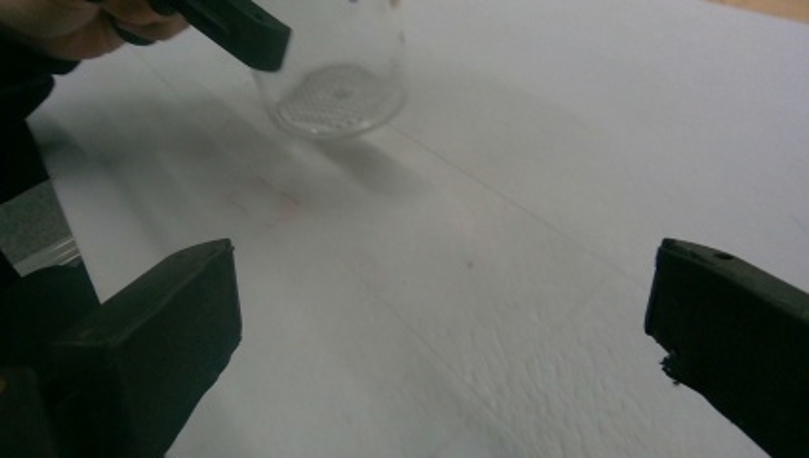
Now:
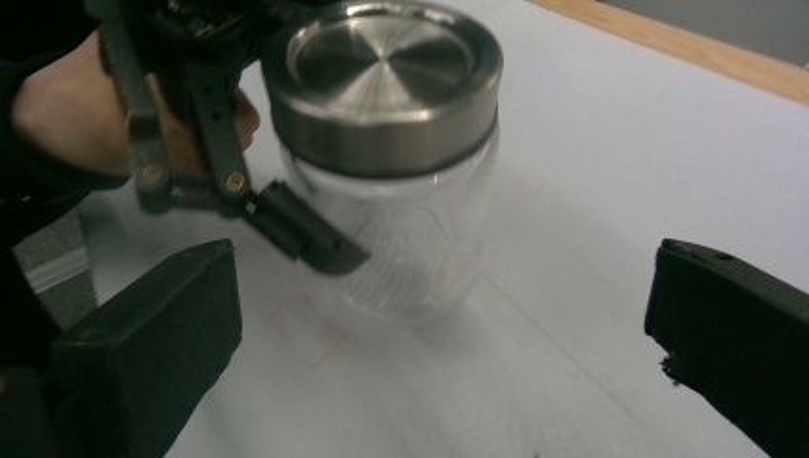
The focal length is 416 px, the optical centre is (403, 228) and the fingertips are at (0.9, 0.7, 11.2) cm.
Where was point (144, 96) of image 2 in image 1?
out of view
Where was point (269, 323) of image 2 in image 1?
[229, 201]
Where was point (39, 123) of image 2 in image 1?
out of view
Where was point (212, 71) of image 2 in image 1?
out of view
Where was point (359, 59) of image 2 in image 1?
out of view
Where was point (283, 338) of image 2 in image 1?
[241, 211]
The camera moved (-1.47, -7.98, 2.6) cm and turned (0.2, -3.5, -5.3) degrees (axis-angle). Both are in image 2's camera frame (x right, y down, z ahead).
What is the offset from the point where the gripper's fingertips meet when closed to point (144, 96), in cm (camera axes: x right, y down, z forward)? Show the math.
Same point in image 1: out of view, so can't triangulate
Depth ≈ 12.0 cm
Right of the camera ≈ -7.6 cm
Down from the camera ≈ -3.9 cm
From the fingertips = (right, down, depth) - fingertips = (-7.6, -3.9, 12.0) - (0.9, 0.7, 11.2) = (-8.5, -4.6, 0.8) cm
Between the fingers? no
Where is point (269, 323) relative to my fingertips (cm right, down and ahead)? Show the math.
Same point in image 1: (229, 201)
Lens distortion: small
With the camera's turn undone = (229, 201) rotated by (-0.2, 3.5, 5.3) degrees = (261, 189)
Shift in y = 189 - 323 = -134 px
Pixels from centre = 189 - 228 = -39 px
Depth = (focal length · move down - pixels from centre · move ahead) / shift = (416 · (-7.98) - (-39) · 2.6) / (-134) = (-3319.68 - (-101.4)) / (-134) = -3218.28 / (-134) = 24.0 cm
Right of the camera = (x - centre x) · depth / focal length = (269 - 403) · 24.0 / 416 = -7.7 cm
Down from the camera = (y - centre y) · depth / focal length = (323 - 228) · 24.0 / 416 = 5.5 cm
From the fingertips = (right, down, depth) - fingertips = (-7.7, 5.5, 24.0) - (0.9, 0.7, 11.2) = (-8.6, 4.8, 12.8) cm
Between the fingers? no
